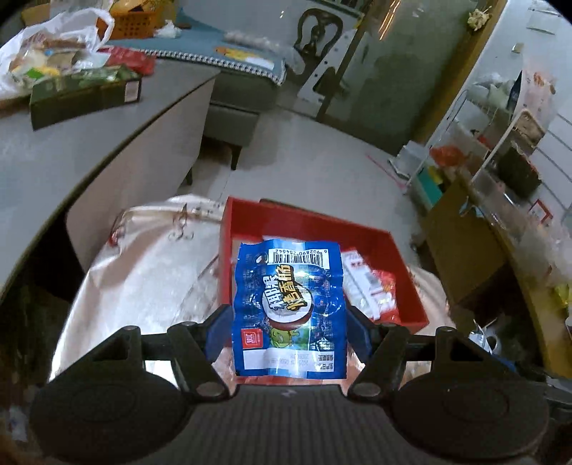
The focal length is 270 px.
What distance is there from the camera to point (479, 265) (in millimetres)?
662

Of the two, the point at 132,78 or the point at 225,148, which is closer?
the point at 132,78

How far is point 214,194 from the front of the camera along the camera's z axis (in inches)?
34.12

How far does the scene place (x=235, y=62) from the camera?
652 mm

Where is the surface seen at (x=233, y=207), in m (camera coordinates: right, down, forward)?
(-0.075, -0.057, 0.358)

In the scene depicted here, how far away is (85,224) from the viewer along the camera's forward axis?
0.244 m

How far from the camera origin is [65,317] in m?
0.244

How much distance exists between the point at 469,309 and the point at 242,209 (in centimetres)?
80.9

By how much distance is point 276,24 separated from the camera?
2.084m

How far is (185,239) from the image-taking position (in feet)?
1.190

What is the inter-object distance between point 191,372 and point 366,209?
1.171 m

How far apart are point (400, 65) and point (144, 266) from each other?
1.977 meters

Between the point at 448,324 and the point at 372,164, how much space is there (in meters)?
1.300

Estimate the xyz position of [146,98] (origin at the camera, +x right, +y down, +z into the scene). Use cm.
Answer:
(-24.3, -25.6, 35.4)

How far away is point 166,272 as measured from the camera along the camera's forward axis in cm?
31.9

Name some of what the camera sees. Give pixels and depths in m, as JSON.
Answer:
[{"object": "shiny floral cloth", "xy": [143, 258], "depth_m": 0.313}, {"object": "blue snack packet", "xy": [288, 308], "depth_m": 0.145}, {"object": "grey counter", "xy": [89, 143], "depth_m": 0.242}, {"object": "red box", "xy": [228, 250], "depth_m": 0.289}]

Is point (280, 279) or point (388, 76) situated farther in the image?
point (388, 76)

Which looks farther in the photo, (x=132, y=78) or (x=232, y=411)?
(x=132, y=78)
